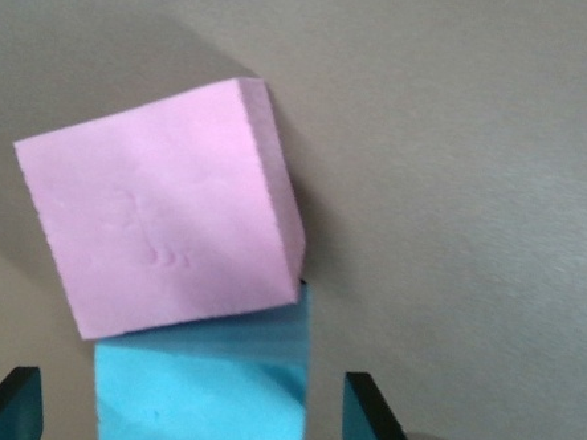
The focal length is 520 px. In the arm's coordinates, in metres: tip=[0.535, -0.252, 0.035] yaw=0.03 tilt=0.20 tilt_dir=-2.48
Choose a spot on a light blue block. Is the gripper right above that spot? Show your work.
Light blue block: pixel (202, 418)
Where the gripper would land: (193, 398)
Gap right in the image ≈ 0.006 m
Gap up in the image ≈ 0.004 m
Image right, in the arm's axes = (cos(yaw), sin(yaw)) = (cos(0.03), sin(0.03)) = (1.000, 0.030)
Image up, in the arm's axes = (-sin(yaw), cos(yaw)) = (-0.030, 1.000)
Move = gap right × image right + gap up × image up = 0.006 × (1.000, 0.030) + 0.004 × (-0.030, 1.000) = (0.006, 0.004) m
New position = tip + move = (0.535, -0.252) + (0.006, 0.004) = (0.541, -0.248) m
Distance to move = √(0.006² + 0.004²) = 0.007 m
Lined up (within 0.02 m)? 0.007 < 0.02, so yes
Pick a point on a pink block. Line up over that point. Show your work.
Pink block: pixel (162, 206)
Where the gripper would land: (193, 398)
Gap right in the image ≈ -0.002 m
Gap up in the image ≈ 0.067 m
Image right, in the arm's axes = (cos(yaw), sin(yaw)) = (cos(0.03), sin(0.03)) = (1.000, 0.030)
Image up, in the arm's axes = (-sin(yaw), cos(yaw)) = (-0.030, 1.000)
Move = gap right × image right + gap up × image up = -0.002 × (1.000, 0.030) + 0.067 × (-0.030, 1.000) = (-0.004, 0.067) m
New position = tip + move = (0.535, -0.252) + (-0.004, 0.067) = (0.531, -0.185) m
Distance to move = √((-0.004)² + 0.067²) = 0.067 m
Lined up before the move (within 0.02 m)? 0.067 ≥ 0.02, so no
